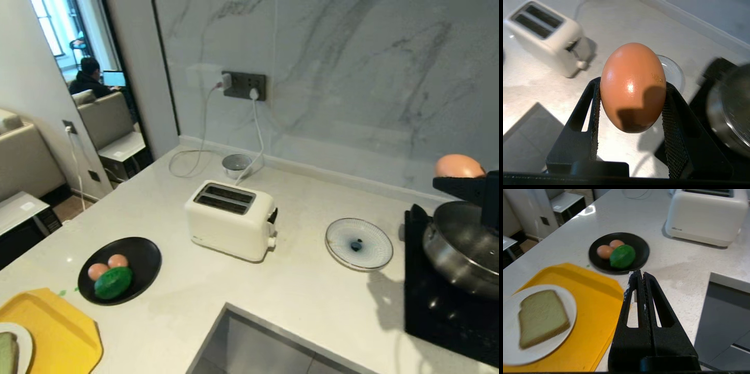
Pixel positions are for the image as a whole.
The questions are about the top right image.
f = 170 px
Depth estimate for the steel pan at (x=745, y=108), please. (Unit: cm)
42.0 cm.
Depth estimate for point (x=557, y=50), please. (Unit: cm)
42.5 cm.
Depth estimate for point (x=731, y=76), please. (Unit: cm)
44.7 cm.
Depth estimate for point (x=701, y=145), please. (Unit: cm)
7.6 cm.
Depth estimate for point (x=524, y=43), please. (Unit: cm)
50.0 cm.
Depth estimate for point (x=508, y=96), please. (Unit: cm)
53.2 cm.
